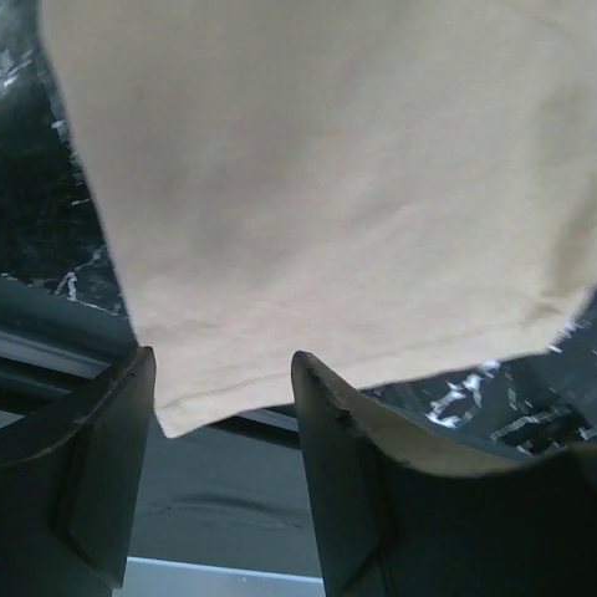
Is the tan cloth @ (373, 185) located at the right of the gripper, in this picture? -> yes
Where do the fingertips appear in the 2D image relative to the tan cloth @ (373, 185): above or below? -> below
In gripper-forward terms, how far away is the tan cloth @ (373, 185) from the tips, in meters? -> 0.05 meters
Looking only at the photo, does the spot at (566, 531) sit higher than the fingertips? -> no
